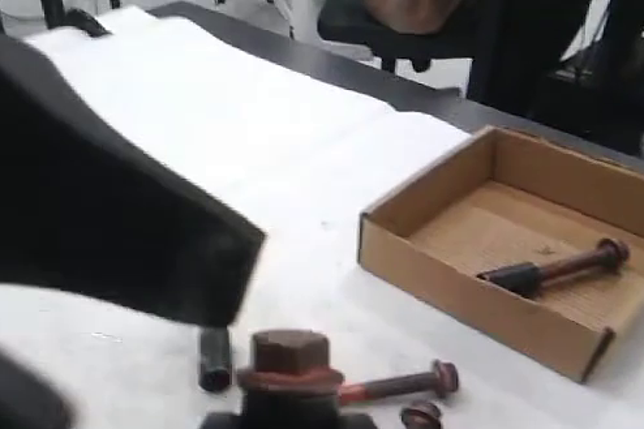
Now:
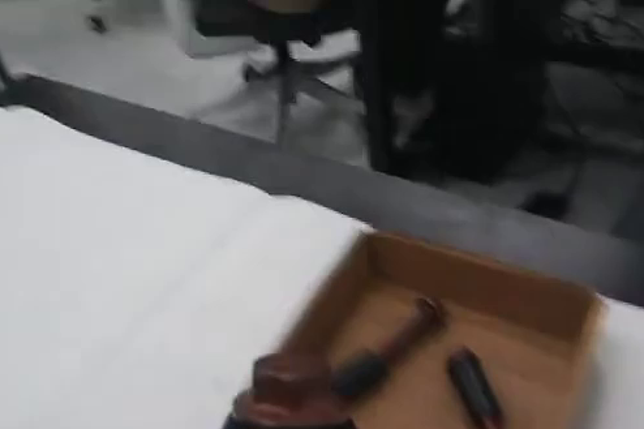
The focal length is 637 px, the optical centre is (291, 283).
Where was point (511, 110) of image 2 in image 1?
hidden
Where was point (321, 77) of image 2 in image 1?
hidden
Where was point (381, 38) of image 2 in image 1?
[492, 62]
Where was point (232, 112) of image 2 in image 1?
hidden
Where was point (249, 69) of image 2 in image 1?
hidden
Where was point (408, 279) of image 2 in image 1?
[522, 182]
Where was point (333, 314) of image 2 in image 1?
[449, 190]
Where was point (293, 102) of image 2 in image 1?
hidden
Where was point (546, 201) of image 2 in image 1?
hidden
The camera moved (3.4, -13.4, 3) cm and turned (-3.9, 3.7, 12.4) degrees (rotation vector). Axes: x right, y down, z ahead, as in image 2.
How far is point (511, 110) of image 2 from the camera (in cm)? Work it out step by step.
Match in image 1: hidden, so can't triangulate
Depth ≈ 165.0 cm
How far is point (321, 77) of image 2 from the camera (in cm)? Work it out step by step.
Match in image 1: hidden, so can't triangulate
Depth ≈ 194.7 cm
